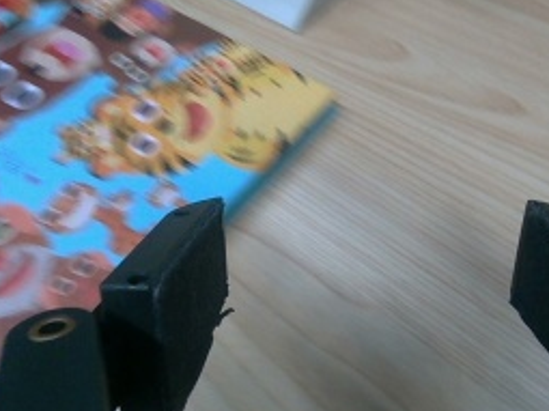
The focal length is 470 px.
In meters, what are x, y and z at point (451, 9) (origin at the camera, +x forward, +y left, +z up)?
(0.192, -0.075, 0.083)

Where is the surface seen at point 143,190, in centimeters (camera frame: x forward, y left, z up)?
(14.6, 3.9, 0.5)

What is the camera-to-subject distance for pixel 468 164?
151mm

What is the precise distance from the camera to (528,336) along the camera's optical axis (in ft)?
0.395

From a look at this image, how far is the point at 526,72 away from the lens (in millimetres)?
169

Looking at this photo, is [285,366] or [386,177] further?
[386,177]

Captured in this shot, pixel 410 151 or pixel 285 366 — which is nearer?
pixel 285 366

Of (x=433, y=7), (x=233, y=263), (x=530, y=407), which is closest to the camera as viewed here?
(x=530, y=407)

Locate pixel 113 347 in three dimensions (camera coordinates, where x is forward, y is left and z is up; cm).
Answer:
(7.0, 2.3, -2.1)

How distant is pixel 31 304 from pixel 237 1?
146 millimetres

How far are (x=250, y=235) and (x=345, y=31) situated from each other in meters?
0.099

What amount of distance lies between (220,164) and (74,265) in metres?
0.050

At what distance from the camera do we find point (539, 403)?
0.367 feet

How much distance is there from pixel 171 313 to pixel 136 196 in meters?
0.080

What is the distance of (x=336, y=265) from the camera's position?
13.8cm

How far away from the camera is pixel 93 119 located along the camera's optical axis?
164 mm

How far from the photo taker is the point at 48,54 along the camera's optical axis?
0.184 meters

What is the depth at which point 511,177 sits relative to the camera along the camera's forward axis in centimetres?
14.6

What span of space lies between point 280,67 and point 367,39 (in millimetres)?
43

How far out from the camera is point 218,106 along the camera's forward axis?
16.1 cm

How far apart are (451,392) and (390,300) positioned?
0.094 ft

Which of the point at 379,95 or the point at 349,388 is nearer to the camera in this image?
the point at 349,388

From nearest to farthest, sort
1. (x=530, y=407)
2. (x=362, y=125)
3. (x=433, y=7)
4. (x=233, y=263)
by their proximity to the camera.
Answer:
1. (x=530, y=407)
2. (x=233, y=263)
3. (x=362, y=125)
4. (x=433, y=7)
